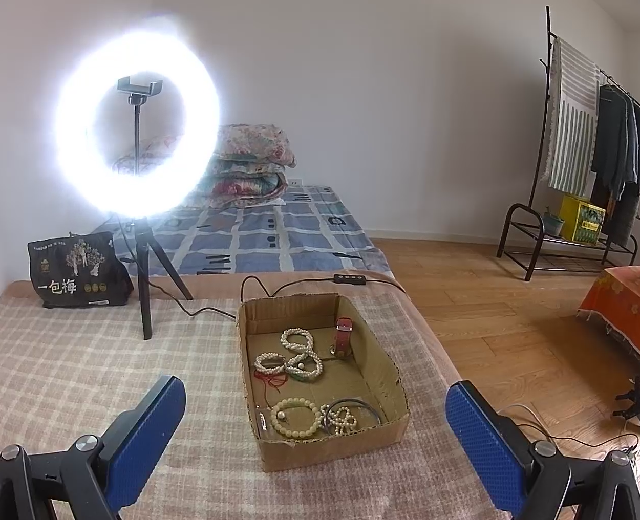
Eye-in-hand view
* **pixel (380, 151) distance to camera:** 1689 millimetres.
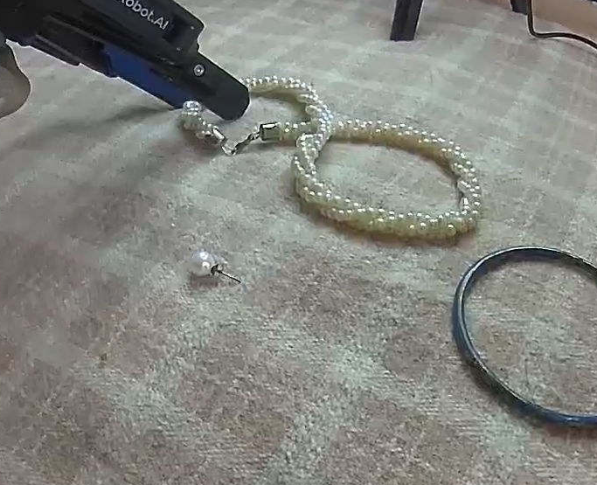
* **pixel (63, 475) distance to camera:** 131 millimetres.
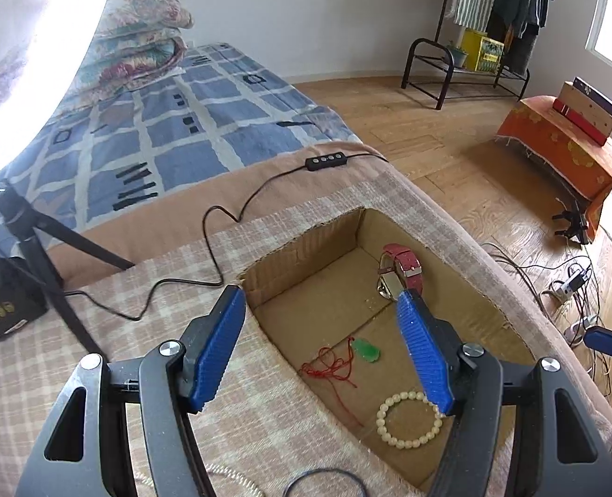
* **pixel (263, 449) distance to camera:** 205 millimetres.
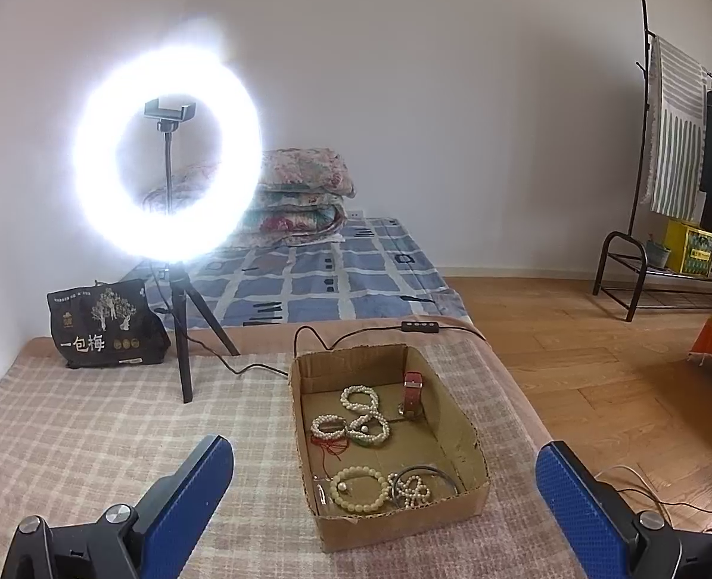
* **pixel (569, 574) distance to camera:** 218 millimetres.
